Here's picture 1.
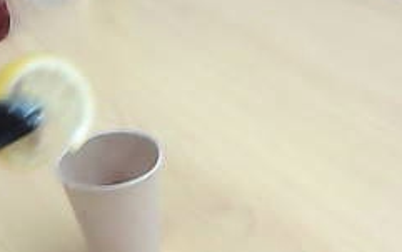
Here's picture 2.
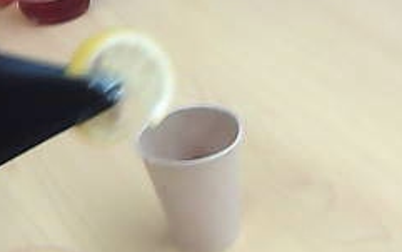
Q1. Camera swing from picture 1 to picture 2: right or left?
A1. Left

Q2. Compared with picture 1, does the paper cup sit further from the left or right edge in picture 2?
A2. Left

